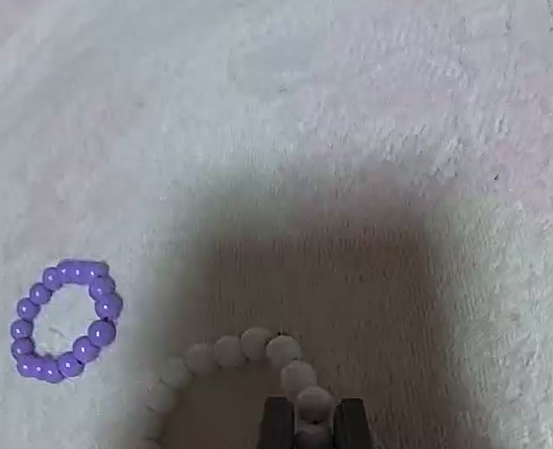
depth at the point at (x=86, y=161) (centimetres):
24.1
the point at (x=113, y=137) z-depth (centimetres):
23.9
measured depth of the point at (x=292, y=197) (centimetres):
17.4
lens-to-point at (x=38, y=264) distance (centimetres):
22.3
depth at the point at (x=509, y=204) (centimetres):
14.0
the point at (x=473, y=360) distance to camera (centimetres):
12.3
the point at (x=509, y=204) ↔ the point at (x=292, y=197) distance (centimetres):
6.9
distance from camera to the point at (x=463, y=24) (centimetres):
18.2
